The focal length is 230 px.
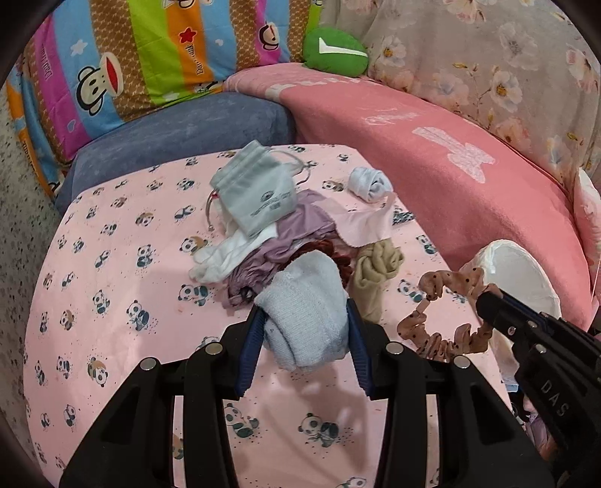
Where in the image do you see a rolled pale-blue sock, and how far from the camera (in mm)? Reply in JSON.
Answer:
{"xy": [306, 311], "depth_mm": 101}

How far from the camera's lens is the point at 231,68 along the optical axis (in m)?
0.734

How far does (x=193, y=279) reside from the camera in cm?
23.2

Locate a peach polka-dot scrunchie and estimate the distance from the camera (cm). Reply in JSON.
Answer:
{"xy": [443, 311], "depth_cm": 23.0}

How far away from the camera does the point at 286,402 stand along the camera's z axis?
166 millimetres

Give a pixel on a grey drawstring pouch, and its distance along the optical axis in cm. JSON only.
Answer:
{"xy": [255, 195], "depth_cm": 22.4}

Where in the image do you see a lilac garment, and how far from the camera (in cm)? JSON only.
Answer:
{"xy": [300, 229], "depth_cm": 22.9}

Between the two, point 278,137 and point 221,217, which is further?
point 278,137

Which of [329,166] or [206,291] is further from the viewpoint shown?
[329,166]

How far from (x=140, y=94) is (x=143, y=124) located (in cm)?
13.4

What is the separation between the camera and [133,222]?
0.917ft

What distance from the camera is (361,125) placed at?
0.485 metres

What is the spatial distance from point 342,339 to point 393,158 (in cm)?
46.6

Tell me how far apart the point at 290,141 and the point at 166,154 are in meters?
0.416

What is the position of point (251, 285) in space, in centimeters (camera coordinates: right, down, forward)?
(-4.9, 3.5, 20.2)

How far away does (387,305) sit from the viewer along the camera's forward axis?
0.766ft

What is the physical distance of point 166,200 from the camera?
1.021ft

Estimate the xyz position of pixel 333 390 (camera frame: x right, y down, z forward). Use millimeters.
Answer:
(25, 128, 176)

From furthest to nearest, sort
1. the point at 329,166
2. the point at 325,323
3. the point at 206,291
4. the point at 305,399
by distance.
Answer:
the point at 329,166 → the point at 206,291 → the point at 305,399 → the point at 325,323

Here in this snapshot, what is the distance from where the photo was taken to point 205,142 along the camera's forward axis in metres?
0.530

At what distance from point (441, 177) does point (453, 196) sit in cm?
4.4
